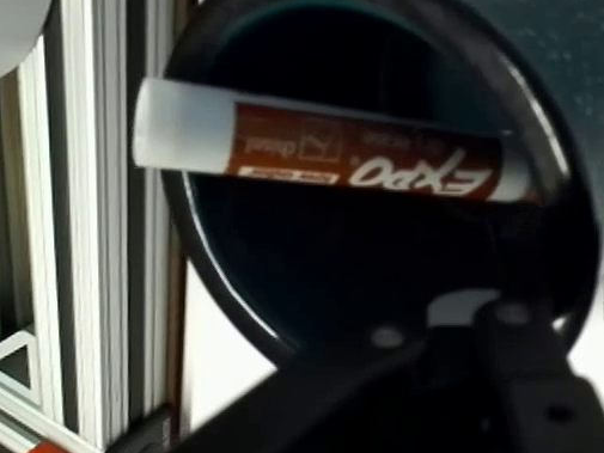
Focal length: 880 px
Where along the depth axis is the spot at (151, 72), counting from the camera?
About 30.6 cm.
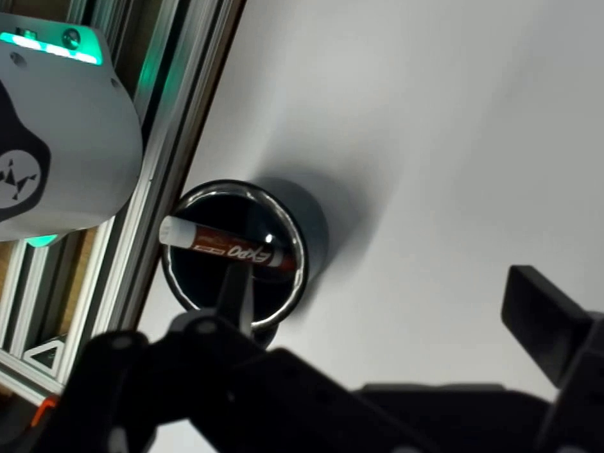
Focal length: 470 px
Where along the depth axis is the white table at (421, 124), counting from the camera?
About 34.9 cm.
